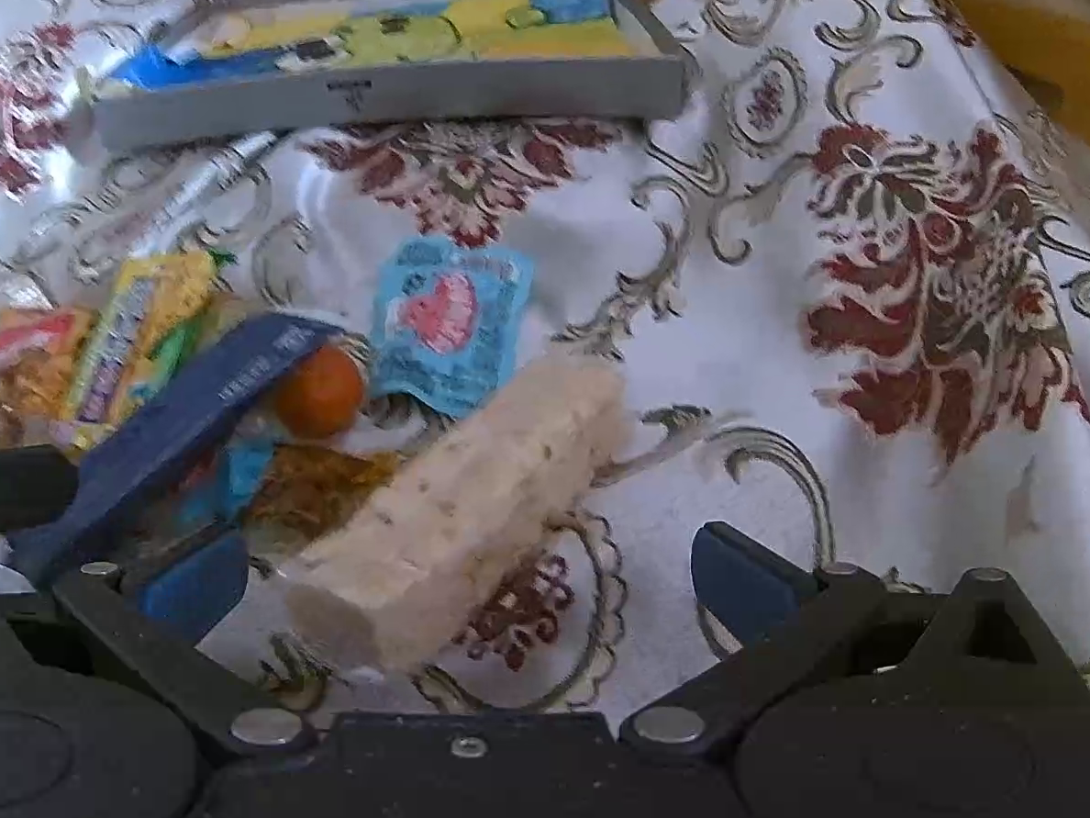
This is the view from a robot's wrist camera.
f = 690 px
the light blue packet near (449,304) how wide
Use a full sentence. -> The true width of the light blue packet near (449,304) is 6.1 centimetres.
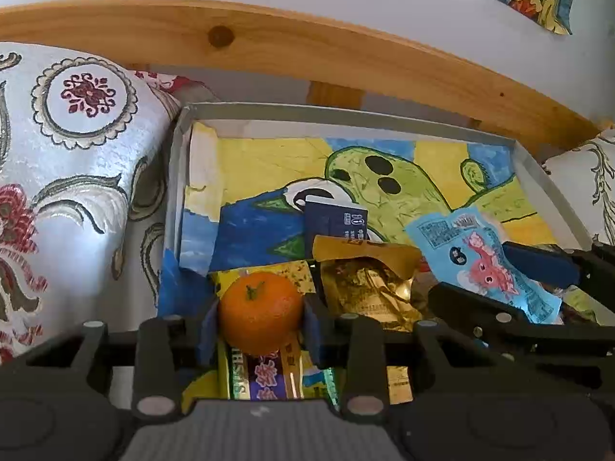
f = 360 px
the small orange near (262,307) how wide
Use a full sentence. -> The true width of the small orange near (262,307) is 3.2 centimetres.
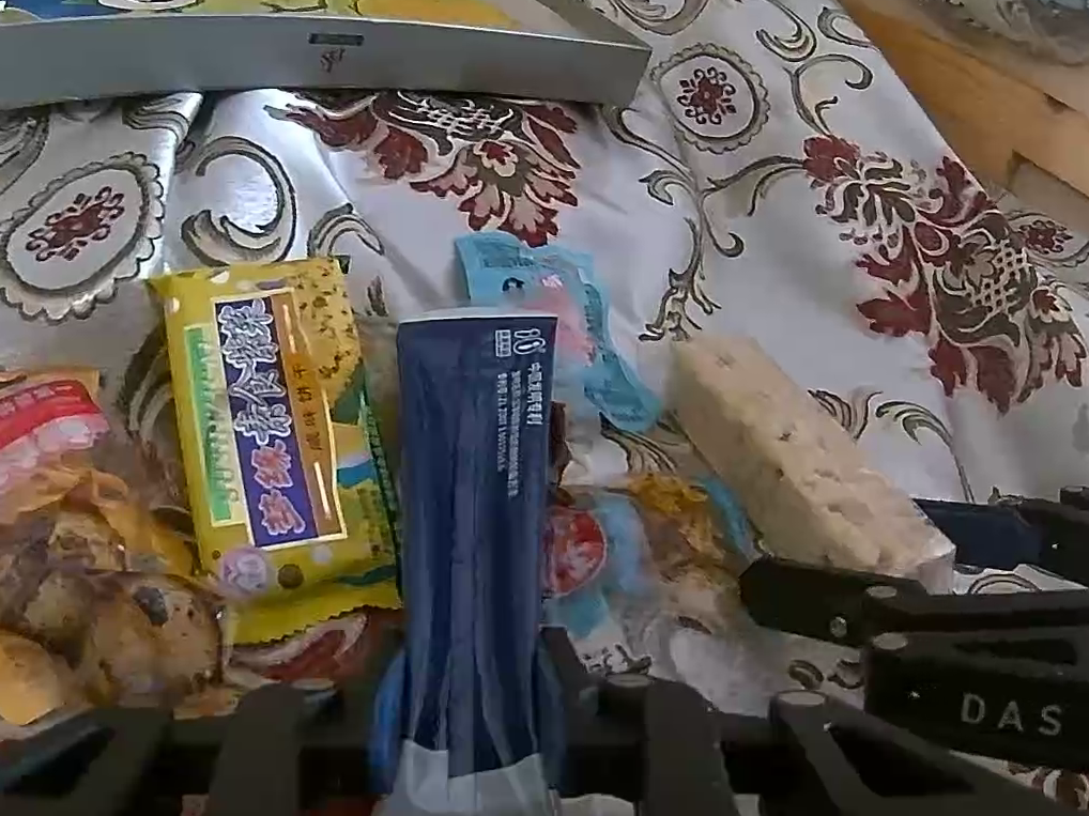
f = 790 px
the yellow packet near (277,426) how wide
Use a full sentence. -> The true width of the yellow packet near (277,426) is 4.9 centimetres.
